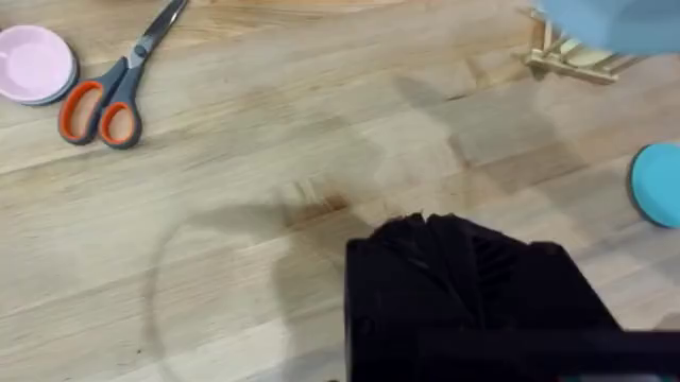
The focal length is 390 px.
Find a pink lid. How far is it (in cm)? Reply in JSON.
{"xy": [34, 64], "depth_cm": 39.5}
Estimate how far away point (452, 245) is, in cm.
16.8
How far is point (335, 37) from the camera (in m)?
0.47
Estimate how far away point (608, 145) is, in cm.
51.4
